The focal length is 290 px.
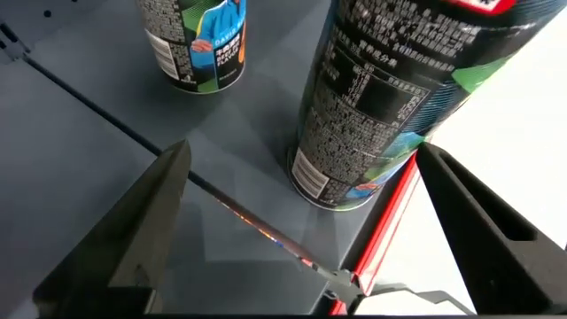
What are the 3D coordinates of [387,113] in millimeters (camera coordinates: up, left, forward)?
(19, -39, 109)

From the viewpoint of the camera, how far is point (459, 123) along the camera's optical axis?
261 mm

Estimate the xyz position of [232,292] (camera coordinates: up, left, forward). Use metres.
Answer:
(-0.074, 0.029, 0.169)

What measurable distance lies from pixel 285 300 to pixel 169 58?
0.169m

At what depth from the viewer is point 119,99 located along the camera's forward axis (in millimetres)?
221

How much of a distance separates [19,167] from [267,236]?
0.550ft

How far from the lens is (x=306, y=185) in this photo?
182mm

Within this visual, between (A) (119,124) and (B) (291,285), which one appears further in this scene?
(A) (119,124)

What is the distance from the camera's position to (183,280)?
0.559ft

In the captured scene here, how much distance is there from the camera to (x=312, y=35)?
0.900 ft

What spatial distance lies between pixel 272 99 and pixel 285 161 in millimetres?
57

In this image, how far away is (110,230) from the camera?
0.078m

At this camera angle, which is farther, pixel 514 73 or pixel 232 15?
pixel 514 73

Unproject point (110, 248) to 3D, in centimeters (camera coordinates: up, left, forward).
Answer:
(-2.1, 4.3, 7.3)

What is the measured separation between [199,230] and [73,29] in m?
0.209

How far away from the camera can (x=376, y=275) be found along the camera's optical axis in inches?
7.30

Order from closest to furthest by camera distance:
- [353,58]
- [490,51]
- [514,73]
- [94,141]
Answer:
1. [490,51]
2. [353,58]
3. [94,141]
4. [514,73]

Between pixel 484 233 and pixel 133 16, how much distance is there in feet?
0.997

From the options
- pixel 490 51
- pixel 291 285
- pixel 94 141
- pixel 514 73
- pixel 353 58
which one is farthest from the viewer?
pixel 514 73

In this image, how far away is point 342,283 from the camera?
6.96 inches

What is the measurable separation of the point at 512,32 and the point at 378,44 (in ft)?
0.107

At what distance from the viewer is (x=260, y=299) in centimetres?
16.9

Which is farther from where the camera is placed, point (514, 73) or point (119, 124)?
point (514, 73)
